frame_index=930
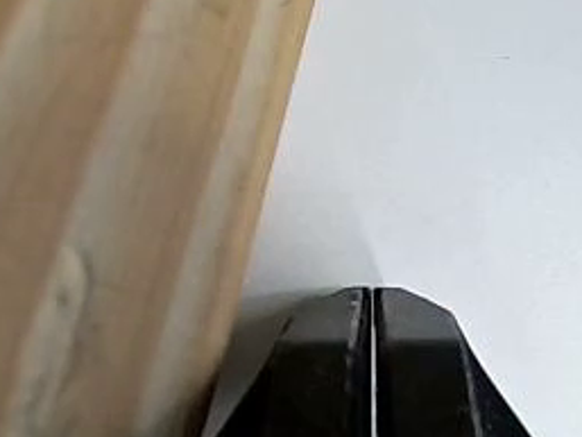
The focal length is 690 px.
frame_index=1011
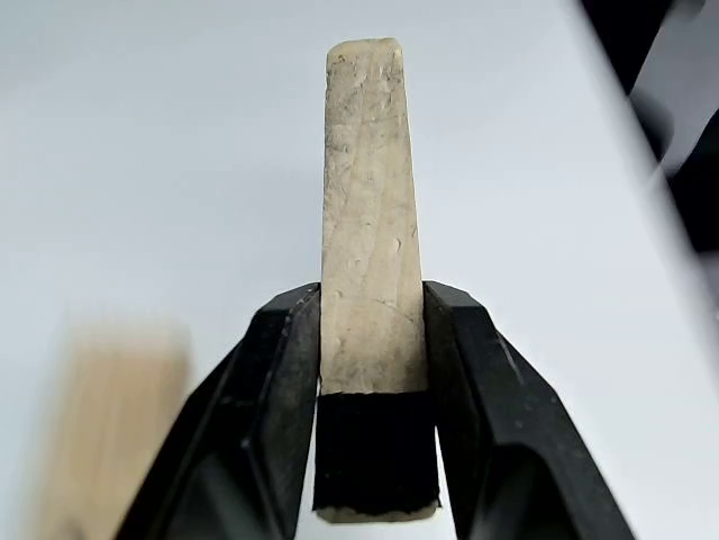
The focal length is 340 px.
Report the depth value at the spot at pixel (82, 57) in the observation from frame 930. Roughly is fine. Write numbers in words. Nine centimetres.
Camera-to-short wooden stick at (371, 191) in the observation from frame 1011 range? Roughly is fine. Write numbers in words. Ten centimetres.
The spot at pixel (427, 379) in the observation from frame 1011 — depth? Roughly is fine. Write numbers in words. Eight centimetres.
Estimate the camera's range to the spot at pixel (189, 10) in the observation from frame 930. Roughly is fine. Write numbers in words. Nine centimetres.
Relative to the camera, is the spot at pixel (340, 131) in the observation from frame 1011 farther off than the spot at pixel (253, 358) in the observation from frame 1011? Yes.
